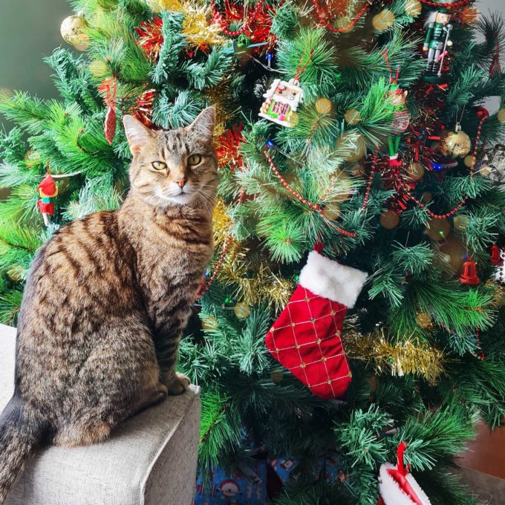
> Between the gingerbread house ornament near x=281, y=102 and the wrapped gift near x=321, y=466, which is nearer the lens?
The gingerbread house ornament is the nearer one.
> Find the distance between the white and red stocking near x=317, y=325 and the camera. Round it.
Roughly 48 inches.
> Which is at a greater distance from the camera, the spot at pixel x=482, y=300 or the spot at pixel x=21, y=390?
The spot at pixel x=482, y=300, I'd say.
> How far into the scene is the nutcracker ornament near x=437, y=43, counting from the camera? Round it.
Depth: 44 inches.
